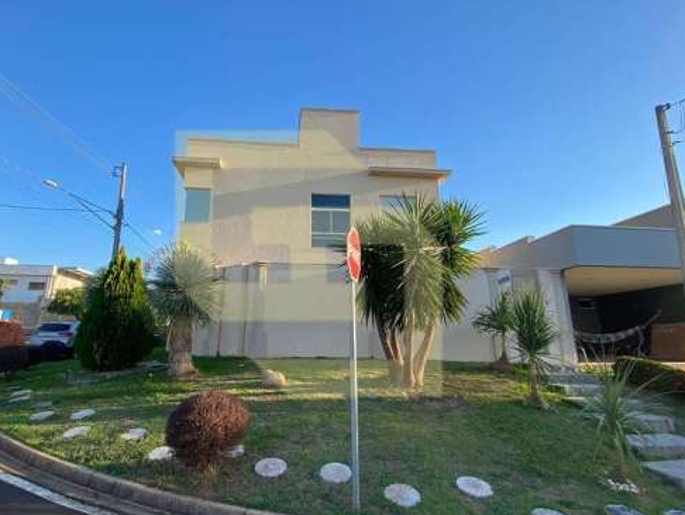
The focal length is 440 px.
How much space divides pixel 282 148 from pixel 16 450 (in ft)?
35.4

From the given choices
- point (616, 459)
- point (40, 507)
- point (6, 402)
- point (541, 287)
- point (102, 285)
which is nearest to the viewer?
point (40, 507)

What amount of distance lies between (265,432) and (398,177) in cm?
1037

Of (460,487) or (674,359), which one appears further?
(674,359)

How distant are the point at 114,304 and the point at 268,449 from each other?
21.0 ft

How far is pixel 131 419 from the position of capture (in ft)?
20.6

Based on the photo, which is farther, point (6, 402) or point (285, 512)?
point (6, 402)

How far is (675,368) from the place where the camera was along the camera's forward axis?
9996mm

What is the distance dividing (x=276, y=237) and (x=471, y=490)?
9.75 meters

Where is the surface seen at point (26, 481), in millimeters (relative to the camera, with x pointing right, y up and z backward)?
(-3528, -2495, -4617)

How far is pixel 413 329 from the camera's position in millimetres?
8170

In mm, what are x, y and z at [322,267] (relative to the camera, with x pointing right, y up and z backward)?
(-619, -280, -12527)

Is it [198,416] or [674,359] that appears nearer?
[198,416]

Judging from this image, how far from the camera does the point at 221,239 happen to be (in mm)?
12977

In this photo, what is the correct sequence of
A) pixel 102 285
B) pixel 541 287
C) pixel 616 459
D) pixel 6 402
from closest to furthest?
pixel 616 459 → pixel 6 402 → pixel 102 285 → pixel 541 287

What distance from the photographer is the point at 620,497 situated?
4.94m

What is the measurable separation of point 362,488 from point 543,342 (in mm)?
4545

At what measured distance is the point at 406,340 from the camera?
823 cm

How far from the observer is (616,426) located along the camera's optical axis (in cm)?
536

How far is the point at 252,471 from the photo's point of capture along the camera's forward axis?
4.78 meters

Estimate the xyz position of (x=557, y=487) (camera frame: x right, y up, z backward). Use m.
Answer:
(2.37, -2.55, -5.04)

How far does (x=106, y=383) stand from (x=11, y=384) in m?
2.96

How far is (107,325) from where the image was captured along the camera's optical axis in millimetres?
9711
